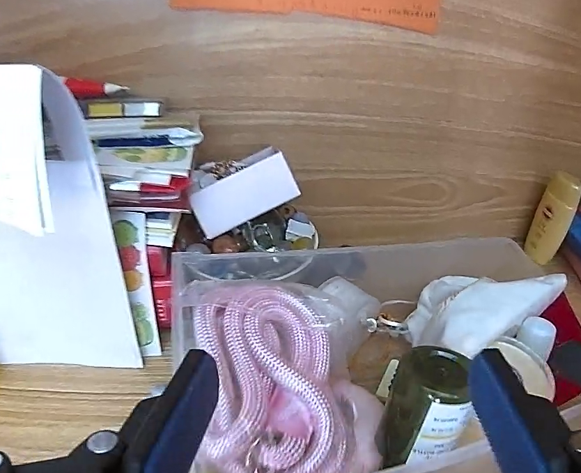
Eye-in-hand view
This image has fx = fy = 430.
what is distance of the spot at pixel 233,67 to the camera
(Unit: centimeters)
About 30.7 cm.
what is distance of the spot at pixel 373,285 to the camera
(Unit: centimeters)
About 30.4 cm.
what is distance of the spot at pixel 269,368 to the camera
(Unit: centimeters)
About 19.8 cm.
